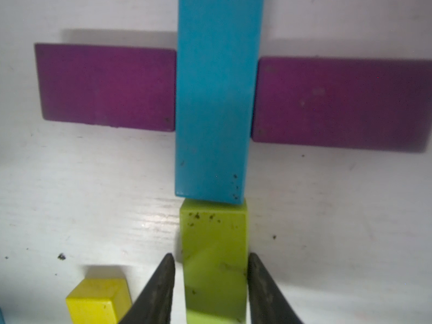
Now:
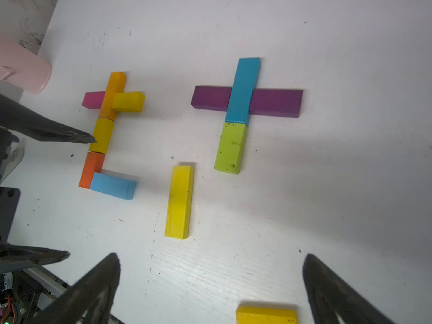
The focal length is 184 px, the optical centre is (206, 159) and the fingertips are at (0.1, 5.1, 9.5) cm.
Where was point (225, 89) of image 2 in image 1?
[151, 58]
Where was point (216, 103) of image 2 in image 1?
[129, 117]
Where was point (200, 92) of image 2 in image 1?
[62, 75]
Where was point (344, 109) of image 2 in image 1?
out of view
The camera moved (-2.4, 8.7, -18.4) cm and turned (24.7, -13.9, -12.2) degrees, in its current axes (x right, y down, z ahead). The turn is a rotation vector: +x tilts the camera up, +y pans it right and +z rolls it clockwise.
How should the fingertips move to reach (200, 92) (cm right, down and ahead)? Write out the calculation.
In image 1: (62, 75)
Lens distortion: small
Corrected for the turn = (62, 75) rotated by (-24.7, 13.9, 12.2) degrees = (142, 146)
Parallax in x = 142 - 200 = -58 px
Pixels from centre = 142 - 206 = -64 px
Depth = (focal length · move right - pixels from centre · move ahead) / parallax = (184 · (-2.4) - (-64) · (-18.4)) / (-58) = (-441.6 - 1177.6) / (-58) = -1619.2 / (-58) = 27.9 cm
Right of the camera ≈ -0.9 cm
Down from the camera ≈ -9.4 cm
From the fingertips = (right, down, depth) - fingertips = (-0.9, -9.4, 27.9) - (0.1, 5.1, 9.5) = (-1.0, -14.5, 18.4) cm
Between the fingers? no
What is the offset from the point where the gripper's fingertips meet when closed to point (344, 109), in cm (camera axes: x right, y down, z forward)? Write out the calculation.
In image 1: out of view, so can't triangulate
Depth by eye ≈ 21.2 cm
Right of the camera ≈ 15.9 cm
Down from the camera ≈ -5.5 cm
From the fingertips = (right, down, depth) - fingertips = (15.9, -5.5, 21.2) - (0.1, 5.1, 9.5) = (15.8, -10.6, 11.7) cm
Between the fingers? no
